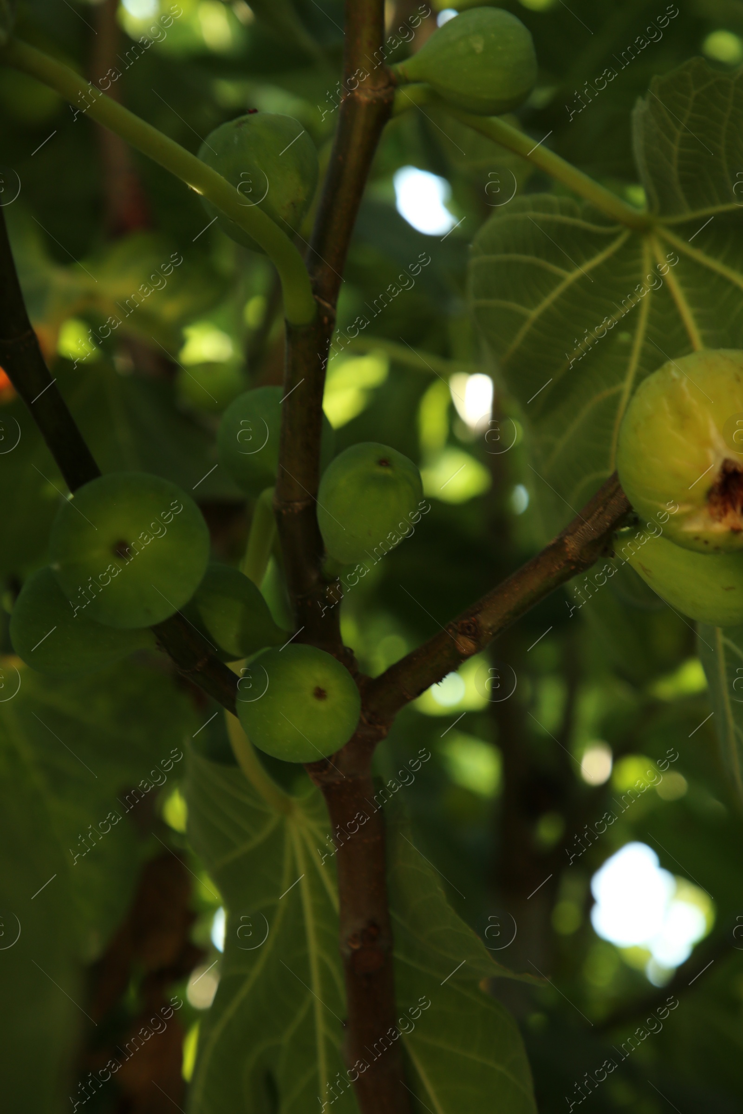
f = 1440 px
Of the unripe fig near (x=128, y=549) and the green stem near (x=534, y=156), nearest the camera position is the unripe fig.
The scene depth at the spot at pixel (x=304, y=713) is 307 mm.
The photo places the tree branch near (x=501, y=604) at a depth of 320 mm.
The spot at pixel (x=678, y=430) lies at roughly 281 mm from the camera.
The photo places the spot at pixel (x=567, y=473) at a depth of 449 mm.
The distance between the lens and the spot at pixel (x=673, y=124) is 392 mm.
